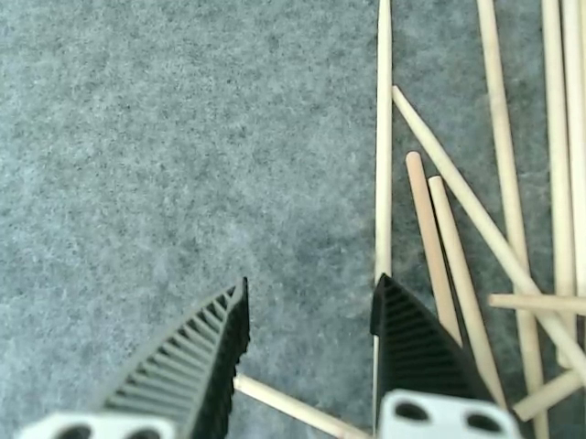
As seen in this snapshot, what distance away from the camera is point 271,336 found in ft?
0.522

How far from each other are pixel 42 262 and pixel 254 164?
9.6cm

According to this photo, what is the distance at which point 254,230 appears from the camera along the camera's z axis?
0.163 m

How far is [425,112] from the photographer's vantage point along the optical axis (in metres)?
0.159

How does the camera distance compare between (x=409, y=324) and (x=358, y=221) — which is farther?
(x=358, y=221)

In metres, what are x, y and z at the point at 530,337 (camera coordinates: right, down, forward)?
(0.083, 0.040, 0.141)

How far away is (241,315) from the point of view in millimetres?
118

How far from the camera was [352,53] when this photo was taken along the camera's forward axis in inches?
6.56

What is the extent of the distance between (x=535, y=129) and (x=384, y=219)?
0.064m

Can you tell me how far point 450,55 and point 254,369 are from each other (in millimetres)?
142

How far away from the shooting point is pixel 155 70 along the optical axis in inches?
6.94

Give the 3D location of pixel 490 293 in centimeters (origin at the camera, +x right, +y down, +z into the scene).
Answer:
(7.3, 2.6, 14.8)

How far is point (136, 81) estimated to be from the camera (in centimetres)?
17.7

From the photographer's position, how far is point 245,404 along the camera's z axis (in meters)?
0.154

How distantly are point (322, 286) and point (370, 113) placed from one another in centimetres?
7.0

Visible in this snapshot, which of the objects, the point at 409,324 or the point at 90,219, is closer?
the point at 409,324

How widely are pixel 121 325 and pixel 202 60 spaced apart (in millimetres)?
113

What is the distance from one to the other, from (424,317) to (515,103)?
0.321 feet

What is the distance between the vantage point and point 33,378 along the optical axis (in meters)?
0.168

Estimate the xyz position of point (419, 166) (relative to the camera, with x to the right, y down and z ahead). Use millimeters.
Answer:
(50, -19, 153)
